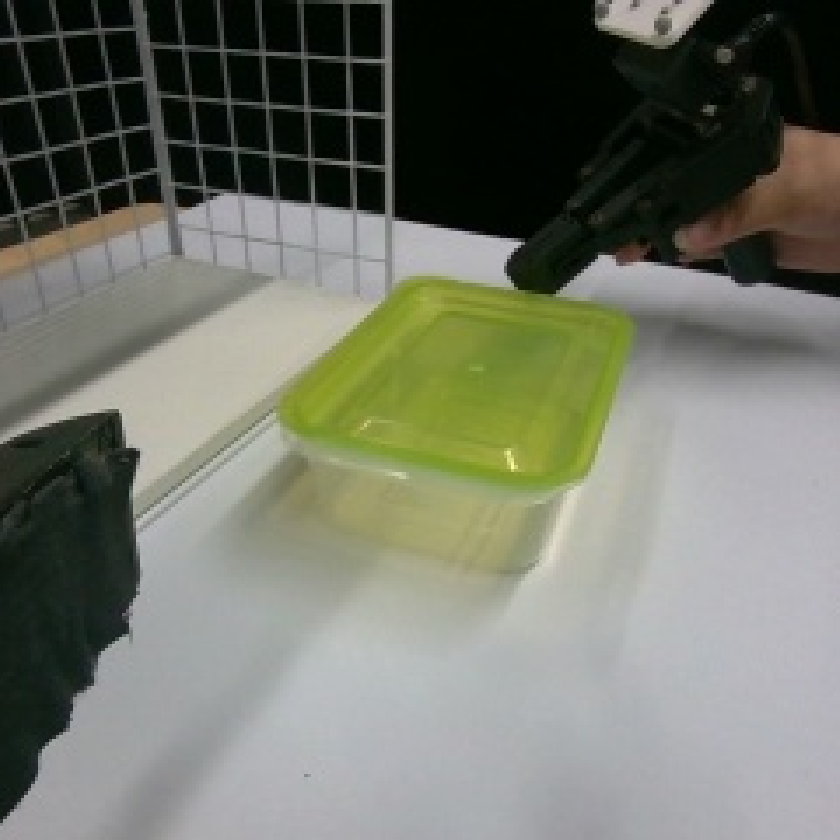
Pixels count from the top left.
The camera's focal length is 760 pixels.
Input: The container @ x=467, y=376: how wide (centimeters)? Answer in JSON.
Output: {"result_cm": 11.5}
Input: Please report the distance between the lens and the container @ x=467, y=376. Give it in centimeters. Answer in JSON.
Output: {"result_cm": 33.9}
